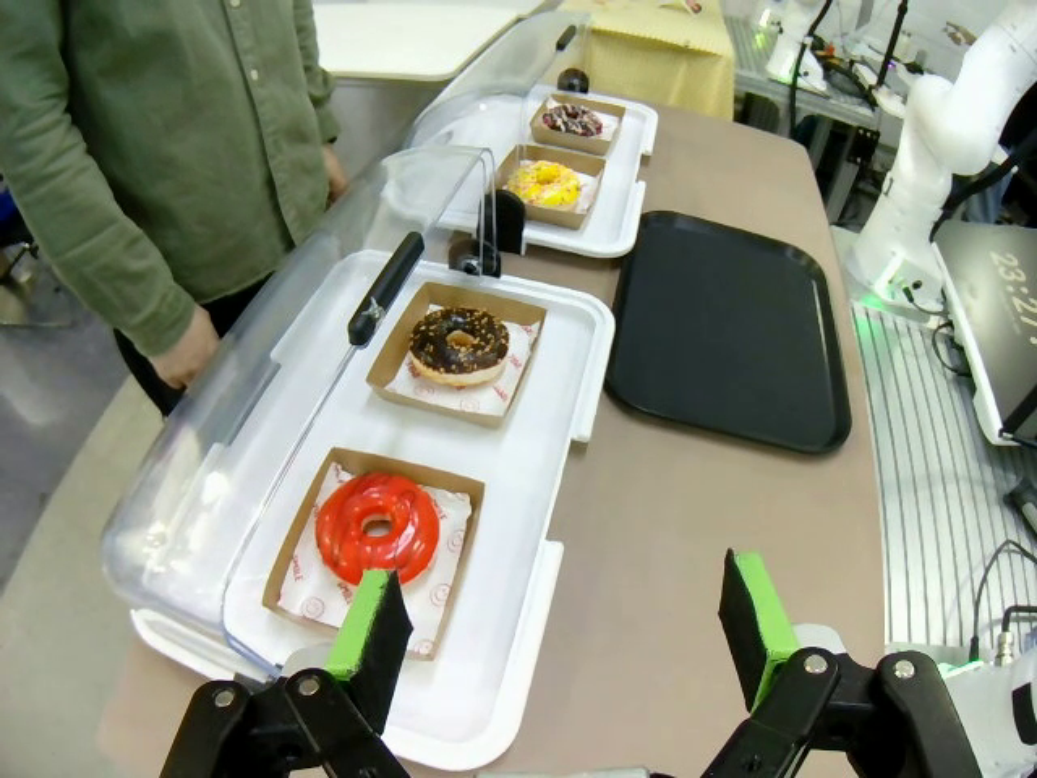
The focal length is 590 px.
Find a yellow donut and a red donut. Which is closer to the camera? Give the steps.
Yellow donut: pixel (541, 182), depth ≈ 72.3 cm
Red donut: pixel (383, 495), depth ≈ 42.5 cm
Compare the depths: 42.5 < 72.3
Answer: red donut
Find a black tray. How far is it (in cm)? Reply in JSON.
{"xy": [725, 347], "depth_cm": 60.2}
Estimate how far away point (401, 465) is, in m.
0.45
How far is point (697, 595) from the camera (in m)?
0.43
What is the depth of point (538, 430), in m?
0.51
